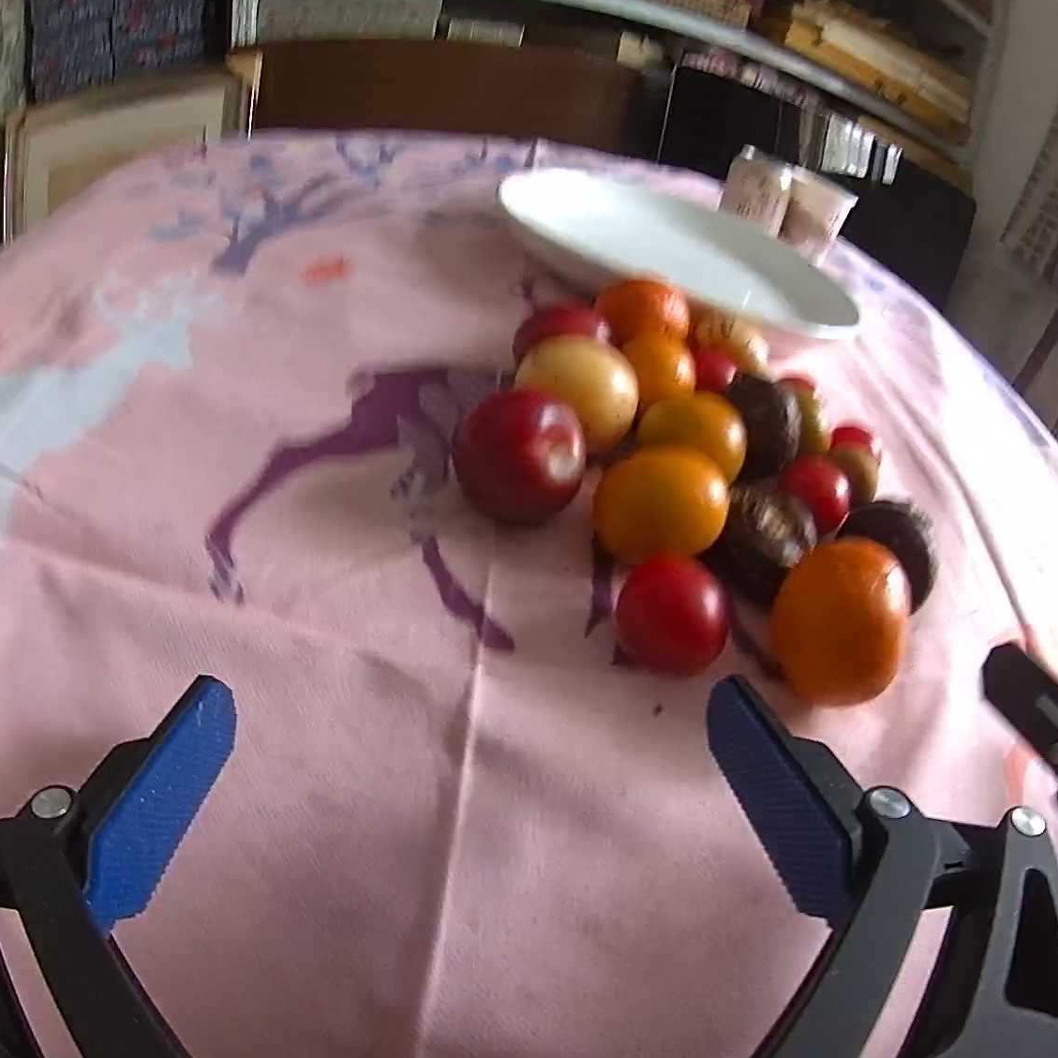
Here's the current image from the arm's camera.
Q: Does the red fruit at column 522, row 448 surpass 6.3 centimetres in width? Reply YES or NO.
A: NO
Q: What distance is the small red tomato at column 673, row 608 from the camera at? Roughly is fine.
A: I'd estimate 14 centimetres.
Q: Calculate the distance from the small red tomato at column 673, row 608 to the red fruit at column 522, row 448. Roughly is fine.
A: approx 6 centimetres
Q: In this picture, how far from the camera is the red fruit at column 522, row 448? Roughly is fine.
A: Maybe 16 centimetres.
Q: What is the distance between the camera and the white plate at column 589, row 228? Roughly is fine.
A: About 38 centimetres.
